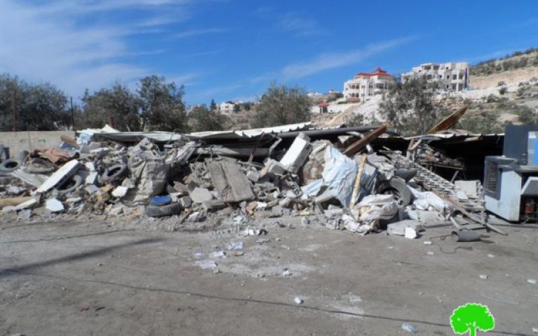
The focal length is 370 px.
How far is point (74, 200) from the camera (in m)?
8.797
